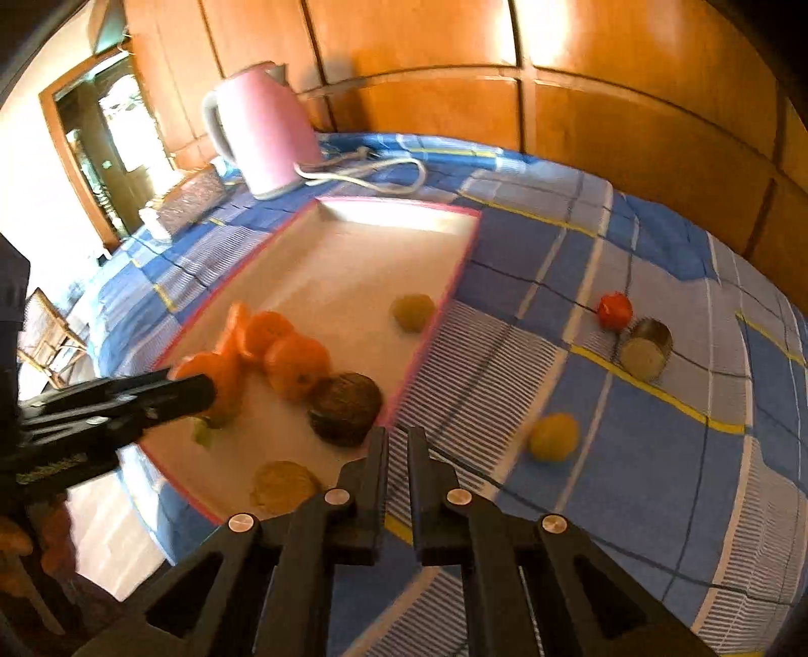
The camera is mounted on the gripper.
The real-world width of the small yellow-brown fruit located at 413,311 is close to 0.03 m.
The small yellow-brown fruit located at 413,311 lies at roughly 0.20 m from the camera.
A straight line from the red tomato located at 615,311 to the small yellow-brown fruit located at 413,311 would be 0.15 m long.
